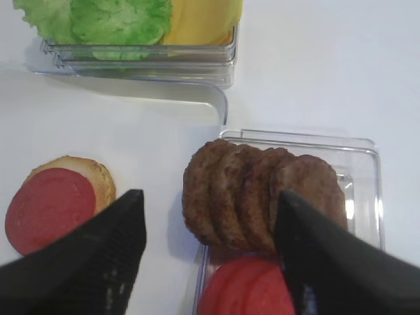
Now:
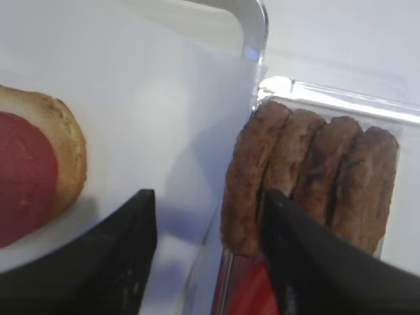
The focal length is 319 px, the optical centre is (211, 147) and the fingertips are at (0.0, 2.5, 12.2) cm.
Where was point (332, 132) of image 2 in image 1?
[261, 153]
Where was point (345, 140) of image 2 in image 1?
[271, 157]
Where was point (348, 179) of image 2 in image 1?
[274, 180]
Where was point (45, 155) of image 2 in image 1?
[88, 193]
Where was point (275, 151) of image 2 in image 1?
[217, 162]
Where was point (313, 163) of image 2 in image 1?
[246, 170]
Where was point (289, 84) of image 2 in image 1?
[239, 133]
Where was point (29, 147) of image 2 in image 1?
[79, 189]
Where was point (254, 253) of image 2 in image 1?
[213, 238]
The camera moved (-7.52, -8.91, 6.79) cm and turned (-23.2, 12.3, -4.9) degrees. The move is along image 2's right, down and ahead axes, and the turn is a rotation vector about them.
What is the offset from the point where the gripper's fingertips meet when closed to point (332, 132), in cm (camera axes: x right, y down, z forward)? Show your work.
Same point in image 1: (261, 153)
Lens distortion: small
Corrected for the turn = (261, 153) rotated by (23.2, -12.3, 4.9) degrees = (198, 19)
Disparity in x = 198 - 332 = -134 px
Pixels from centre = 198 - 211 = -13 px
Depth = (focal length · move right - pixels from centre · move ahead) / disparity = (319 · (-7.52) - (-13) · 6.79) / (-134) = (-2398.88 - (-88.27)) / (-134) = -2310.61 / (-134) = 17.2 cm
Right of the camera = (x - centre x) · depth / focal length = (332 - 211) · 17.2 / 319 = 6.5 cm
Down from the camera = (y - centre y) · depth / focal length = (132 - 147) · 17.2 / 319 = -0.8 cm
Offset = (right, down, depth) - fingertips = (6.5, -0.8, 17.2) - (0.0, 2.5, 12.2) = (6.5, -3.3, 5.0) cm
Between the fingers? no
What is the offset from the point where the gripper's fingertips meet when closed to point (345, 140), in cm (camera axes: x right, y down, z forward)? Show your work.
Same point in image 1: (271, 157)
Lens distortion: small
Corrected for the turn = (271, 157) rotated by (23.2, -12.3, 4.9) degrees = (207, 25)
Disparity in x = 207 - 345 = -138 px
Pixels from centre = 207 - 211 = -4 px
Depth = (focal length · move right - pixels from centre · move ahead) / disparity = (319 · (-7.52) - (-4) · 6.79) / (-138) = (-2398.88 - (-27.16)) / (-138) = -2371.72 / (-138) = 17.2 cm
Right of the camera = (x - centre x) · depth / focal length = (345 - 211) · 17.2 / 319 = 7.2 cm
Down from the camera = (y - centre y) · depth / focal length = (140 - 147) · 17.2 / 319 = -0.4 cm
Offset = (right, down, depth) - fingertips = (7.2, -0.4, 17.2) - (0.0, 2.5, 12.2) = (7.2, -2.9, 5.0) cm
Between the fingers? no
